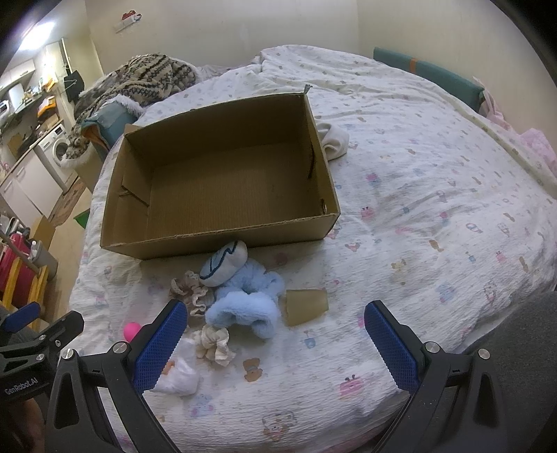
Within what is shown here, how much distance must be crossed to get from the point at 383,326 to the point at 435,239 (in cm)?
24.4

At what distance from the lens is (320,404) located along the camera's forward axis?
141mm

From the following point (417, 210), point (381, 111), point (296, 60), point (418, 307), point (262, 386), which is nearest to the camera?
point (262, 386)

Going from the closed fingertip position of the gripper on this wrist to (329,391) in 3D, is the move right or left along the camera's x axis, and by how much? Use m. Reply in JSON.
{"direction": "right", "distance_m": 0.044}

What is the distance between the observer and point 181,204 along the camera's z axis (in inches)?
12.44

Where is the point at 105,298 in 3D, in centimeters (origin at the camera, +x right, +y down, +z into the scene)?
(-26.5, 8.8, 24.5)

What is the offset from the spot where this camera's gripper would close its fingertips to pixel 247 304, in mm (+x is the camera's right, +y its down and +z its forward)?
(-27, 17, 48)

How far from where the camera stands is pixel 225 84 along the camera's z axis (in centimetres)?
77.1

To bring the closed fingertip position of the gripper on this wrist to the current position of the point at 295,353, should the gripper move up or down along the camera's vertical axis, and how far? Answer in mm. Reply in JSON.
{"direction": "down", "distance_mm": 71}

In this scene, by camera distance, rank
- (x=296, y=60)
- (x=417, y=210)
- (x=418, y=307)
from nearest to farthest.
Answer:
(x=418, y=307), (x=417, y=210), (x=296, y=60)

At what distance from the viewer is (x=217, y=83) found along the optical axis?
75.8 centimetres

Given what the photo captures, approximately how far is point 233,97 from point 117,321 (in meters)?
0.895

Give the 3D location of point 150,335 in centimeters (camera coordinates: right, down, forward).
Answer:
(-5.3, 3.9, 7.2)

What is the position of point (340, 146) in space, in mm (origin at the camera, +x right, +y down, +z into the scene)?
(112, -167, 338)

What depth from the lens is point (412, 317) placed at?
0.613ft

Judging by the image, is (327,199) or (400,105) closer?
(327,199)

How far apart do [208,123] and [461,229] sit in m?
0.411

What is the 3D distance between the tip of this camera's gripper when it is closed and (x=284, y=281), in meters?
0.113

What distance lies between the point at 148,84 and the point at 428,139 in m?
0.976

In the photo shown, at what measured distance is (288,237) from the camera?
250mm

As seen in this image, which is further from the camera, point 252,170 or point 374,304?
point 252,170

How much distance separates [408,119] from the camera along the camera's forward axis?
1.546 feet

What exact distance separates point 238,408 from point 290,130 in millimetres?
364

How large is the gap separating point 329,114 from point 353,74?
666 mm

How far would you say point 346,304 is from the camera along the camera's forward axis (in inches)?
8.27

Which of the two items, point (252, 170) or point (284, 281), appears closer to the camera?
point (284, 281)

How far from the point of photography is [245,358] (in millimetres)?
193
